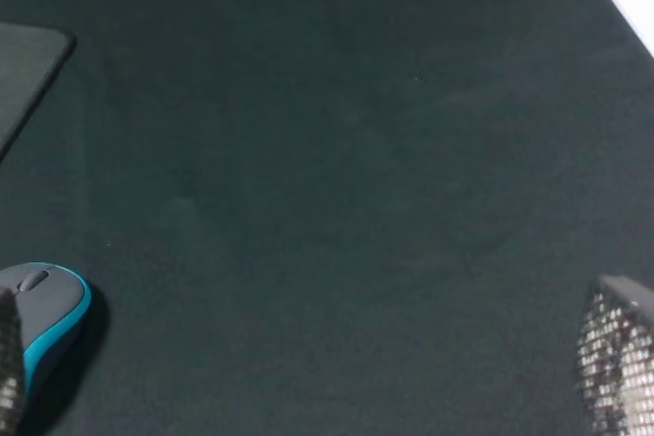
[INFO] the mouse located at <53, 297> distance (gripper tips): 0.288 metres.
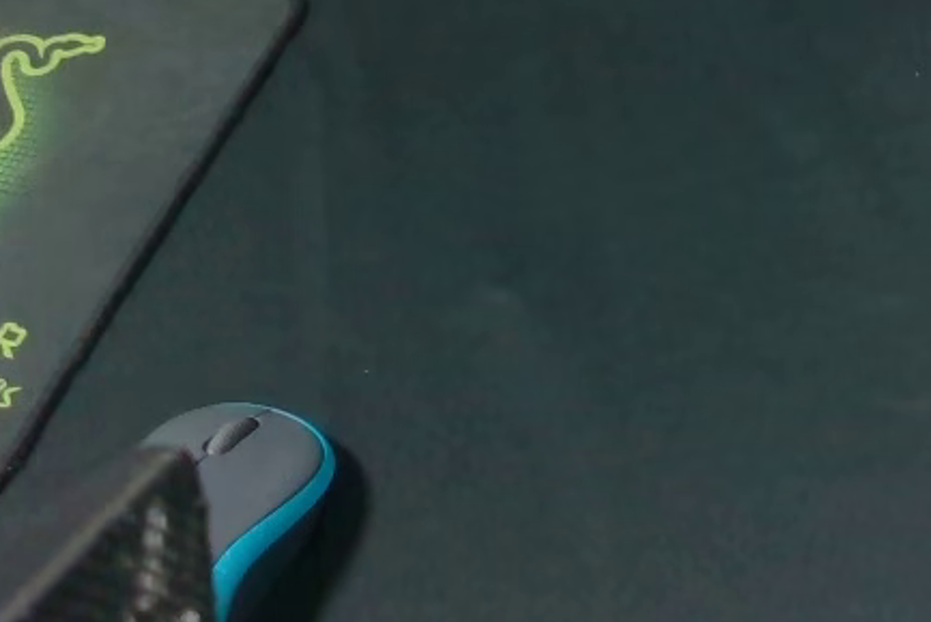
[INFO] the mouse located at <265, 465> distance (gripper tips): 0.288 metres.
